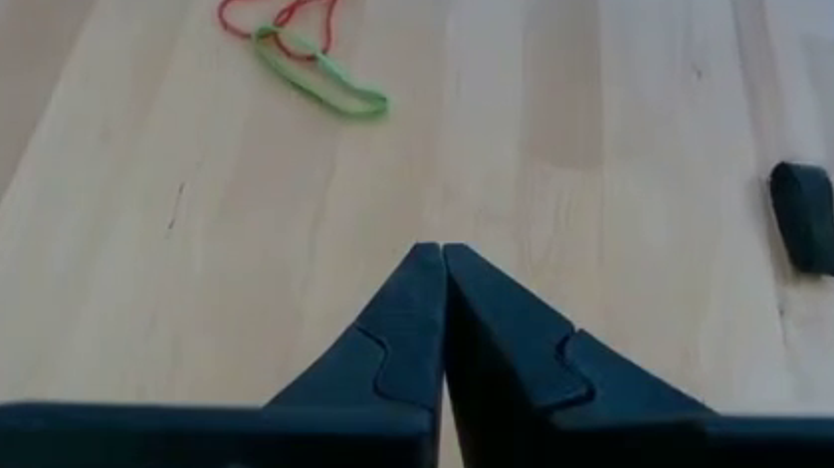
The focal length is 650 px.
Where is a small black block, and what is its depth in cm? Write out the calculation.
Pixel: (803, 200)
Edges: (796, 163), (817, 273)
Apparent size = sqrt((817 - 796)^2 + (273 - 163)^2) = 112 px
Actual size: about 5.9 cm
Distance = focal length * actual size / apparent size = 650 * 5.9 / 112 = 34.2 cm
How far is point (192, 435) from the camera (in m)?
0.035
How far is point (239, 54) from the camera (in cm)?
33.9
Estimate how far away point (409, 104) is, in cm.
34.3
